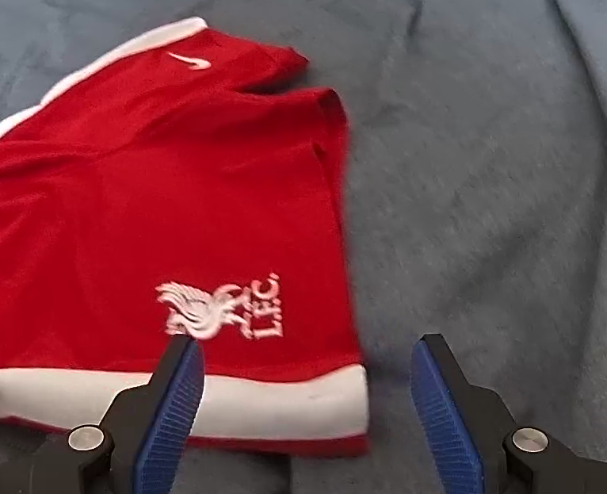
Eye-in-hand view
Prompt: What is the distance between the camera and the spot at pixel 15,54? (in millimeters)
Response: About 515 millimeters from the camera.

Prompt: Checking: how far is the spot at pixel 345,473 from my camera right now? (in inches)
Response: I'd estimate 5.5 inches.

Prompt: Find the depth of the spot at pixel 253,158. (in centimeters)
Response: About 25.0 centimeters.

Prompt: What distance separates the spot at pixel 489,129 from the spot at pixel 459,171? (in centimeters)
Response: Around 4.0 centimeters.

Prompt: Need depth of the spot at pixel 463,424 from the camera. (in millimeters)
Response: That's 83 millimeters.

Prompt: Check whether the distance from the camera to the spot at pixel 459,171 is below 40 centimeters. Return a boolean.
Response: true

